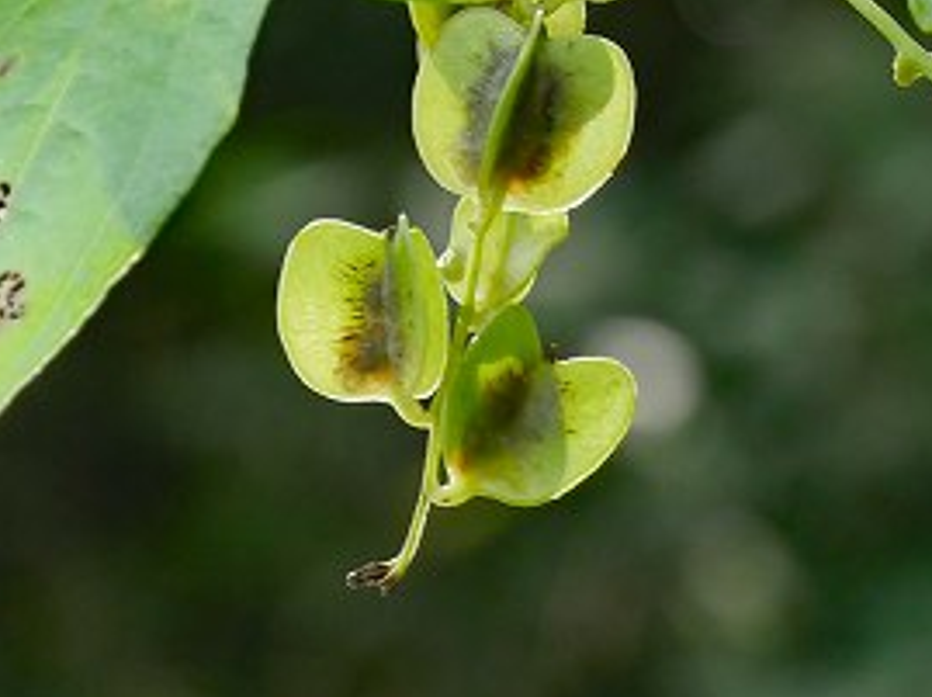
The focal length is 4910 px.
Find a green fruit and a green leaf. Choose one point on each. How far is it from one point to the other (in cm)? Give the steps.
Green fruit: at (521, 112), depth ≈ 46.6 cm
Green leaf: at (119, 15), depth ≈ 44.8 cm
Gap in the image plane ≈ 3.8 cm
Depth gap = 46.6 − 44.8 = 1.8 cm
Straight-line distance = √(gap in the image plane² + depth gap²) = √(3.8² + 1.8²) = 4.2 cm
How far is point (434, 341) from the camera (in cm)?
47.3
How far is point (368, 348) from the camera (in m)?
0.483
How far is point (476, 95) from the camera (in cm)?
46.8
